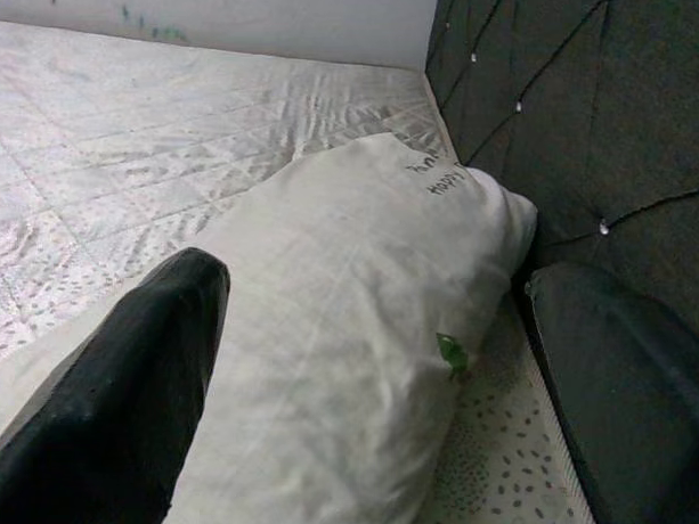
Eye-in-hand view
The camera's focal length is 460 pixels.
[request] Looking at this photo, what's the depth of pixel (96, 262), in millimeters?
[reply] About 593 mm.
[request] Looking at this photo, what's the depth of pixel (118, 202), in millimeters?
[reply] About 693 mm.
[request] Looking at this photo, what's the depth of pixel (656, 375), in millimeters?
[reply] About 66 mm.
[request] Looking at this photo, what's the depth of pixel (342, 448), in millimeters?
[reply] About 294 mm.
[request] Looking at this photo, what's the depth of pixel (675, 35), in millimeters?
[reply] About 374 mm.
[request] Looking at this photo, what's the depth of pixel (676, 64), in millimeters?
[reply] About 371 mm.
